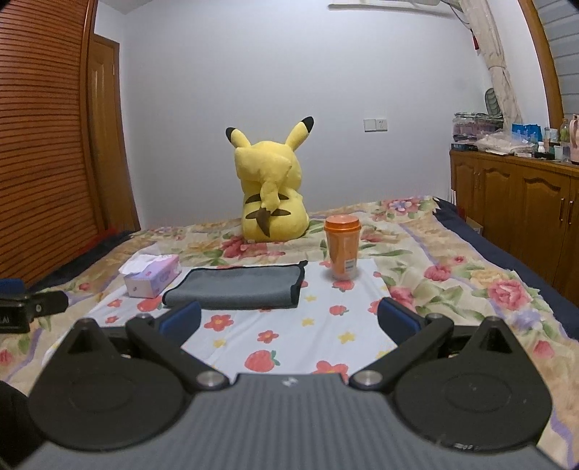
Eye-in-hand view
Q1. Quick one: the surface at column 416, row 338 nearer the lens than the surface at column 383, row 251? Write 1 for yes and 0 for no.
A1. 1

Q2. Tell me the distance between the surface at column 486, row 118 and the surface at column 140, row 233. (Unit: centimeters) Answer in a sentence.
A2. From the surface at column 486, row 118 to the surface at column 140, row 233 it is 213.9 cm.

Q3. Please identify which of the surface at column 235, row 348 and the surface at column 140, row 233 is nearest the camera. Answer in a sentence.
A3. In this photo, of the surface at column 235, row 348 and the surface at column 140, row 233, the one closer to the camera is the surface at column 235, row 348.

